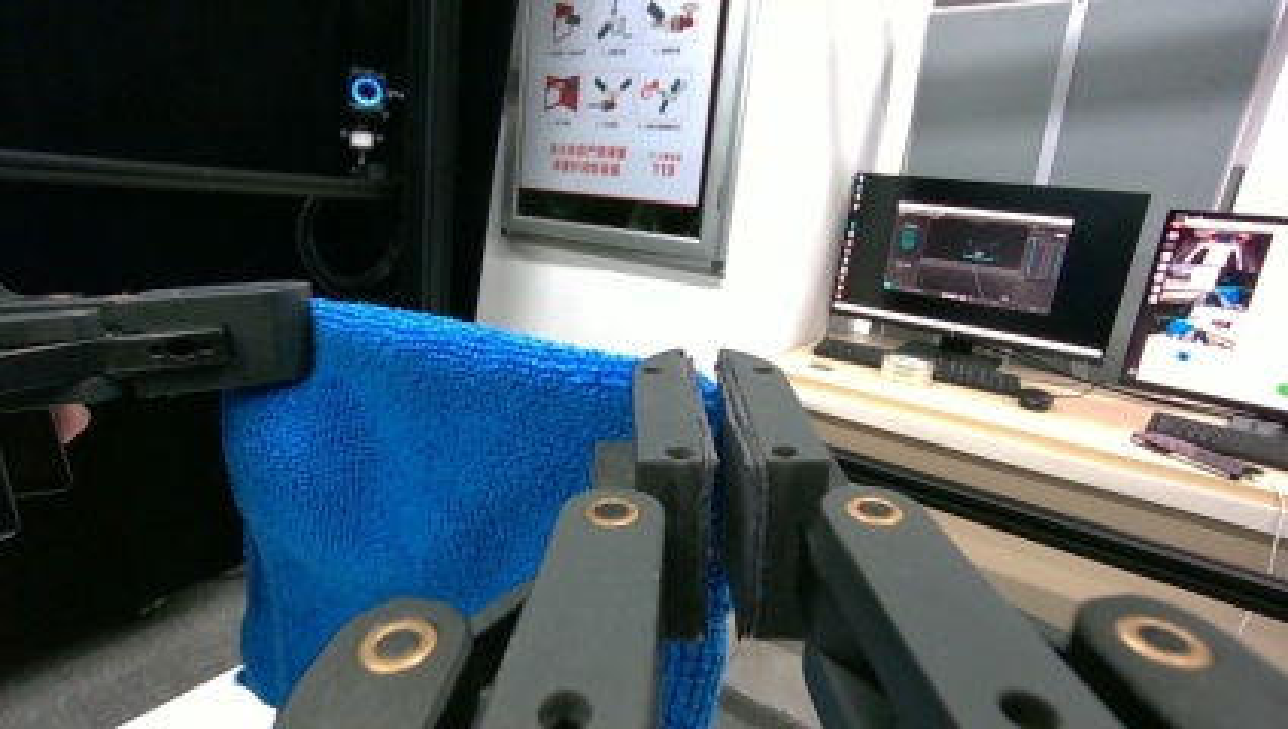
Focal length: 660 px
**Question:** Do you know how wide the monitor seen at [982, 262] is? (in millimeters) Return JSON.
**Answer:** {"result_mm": 355}

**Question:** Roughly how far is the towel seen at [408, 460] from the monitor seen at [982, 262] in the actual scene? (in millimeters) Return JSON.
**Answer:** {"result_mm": 1596}

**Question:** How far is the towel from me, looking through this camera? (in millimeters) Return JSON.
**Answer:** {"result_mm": 166}

